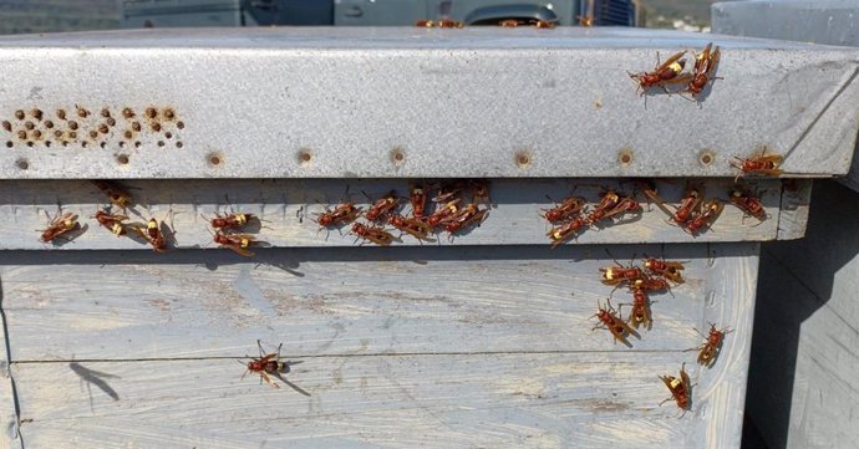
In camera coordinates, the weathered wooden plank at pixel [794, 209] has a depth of 26 inches.
